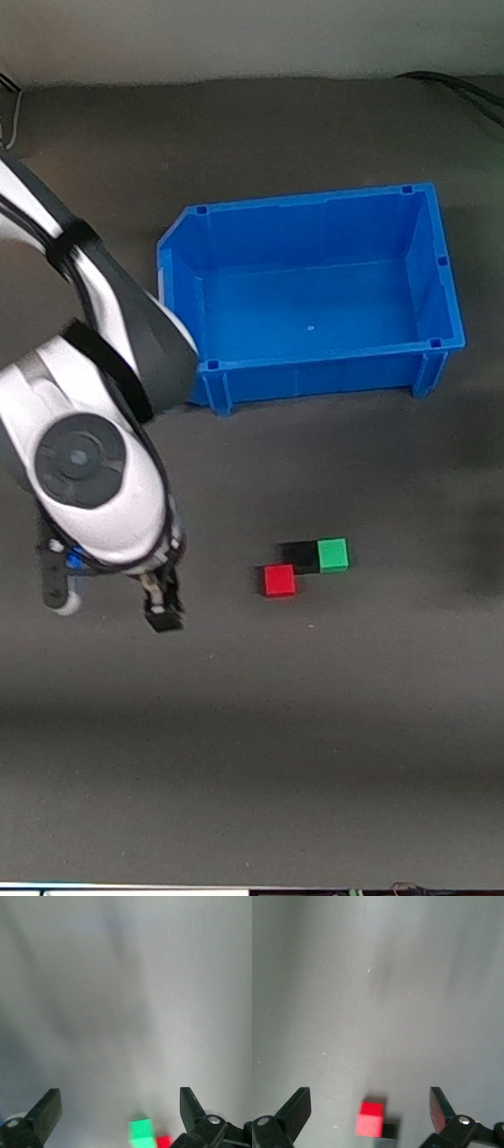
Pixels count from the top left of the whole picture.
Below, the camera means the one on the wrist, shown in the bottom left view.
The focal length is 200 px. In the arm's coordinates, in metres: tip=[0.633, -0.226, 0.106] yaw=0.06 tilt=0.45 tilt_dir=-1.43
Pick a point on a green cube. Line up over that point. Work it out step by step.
Green cube: pixel (141, 1132)
Spot straight below the gripper: (121, 1028)
Gap right in the picture ≈ 0.022 m
Gap up in the picture ≈ -0.199 m
Picture right, in the arm's axes = (cos(yaw), sin(yaw)) = (cos(0.06), sin(0.06)) = (0.998, 0.060)
Picture up, in the arm's axes = (-sin(yaw), cos(yaw)) = (-0.060, 0.998)
Move = gap right × picture right + gap up × picture up = 0.022 × (0.998, 0.060) + (-0.199) × (-0.060, 0.998) = (0.034, -0.197) m
New position = tip + move = (0.633, -0.226) + (0.034, -0.197) = (0.667, -0.423) m
Distance to move = √(0.034² + (-0.197)²) = 0.200 m
Already lined up (within 0.02 m)? 0.200 ≥ 0.02, so no
